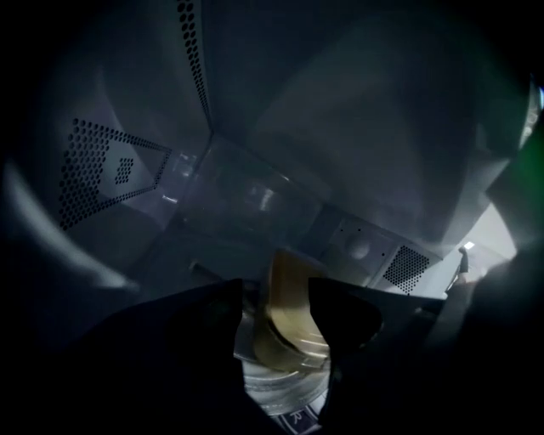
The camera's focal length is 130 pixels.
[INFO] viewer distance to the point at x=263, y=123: 12.4 cm
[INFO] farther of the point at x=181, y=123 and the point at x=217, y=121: the point at x=217, y=121
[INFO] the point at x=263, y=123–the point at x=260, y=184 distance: 13.5 cm
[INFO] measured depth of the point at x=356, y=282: 17.6 cm
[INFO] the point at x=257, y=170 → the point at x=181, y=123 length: 15.8 cm
